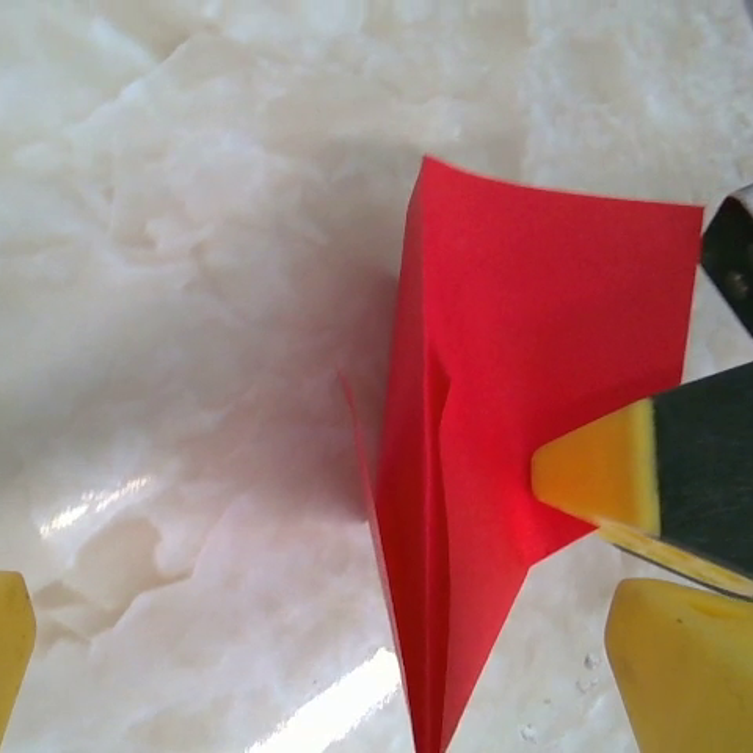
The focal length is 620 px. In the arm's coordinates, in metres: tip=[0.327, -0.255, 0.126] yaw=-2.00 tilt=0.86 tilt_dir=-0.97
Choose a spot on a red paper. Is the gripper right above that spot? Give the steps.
Red paper: at (543, 305)
Spot straight below the gripper: (129, 570)
Gap right in the picture ≈ 0.106 m
Gap up in the picture ≈ 0.084 m
Picture right, in the arm's axes = (cos(yaw), sin(yaw)) = (cos(-2.00), sin(-2.00)) = (-0.416, -0.909)
Picture up, in the arm's axes = (-sin(yaw), cos(yaw)) = (0.909, -0.416)
Move = gap right * picture right + gap up * picture up = 0.106 * (-0.416, -0.909) + 0.084 * (0.909, -0.416) = (0.032, -0.131) m
Goal = tip + move = (0.327, -0.255) + (0.032, -0.131) = (0.359, -0.386) m
Distance to move = sqrt(0.032^2 + (-0.131)^2) = 0.135 m
Lined up (within 0.02 m)? 0.135 >= 0.02, so no
